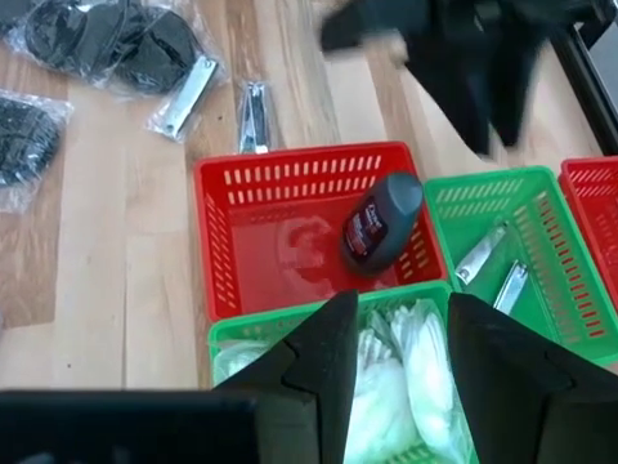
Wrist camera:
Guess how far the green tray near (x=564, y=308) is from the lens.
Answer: 32.9 centimetres
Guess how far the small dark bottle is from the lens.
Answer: 24.7 centimetres
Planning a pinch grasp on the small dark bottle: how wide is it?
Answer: 3.8 centimetres
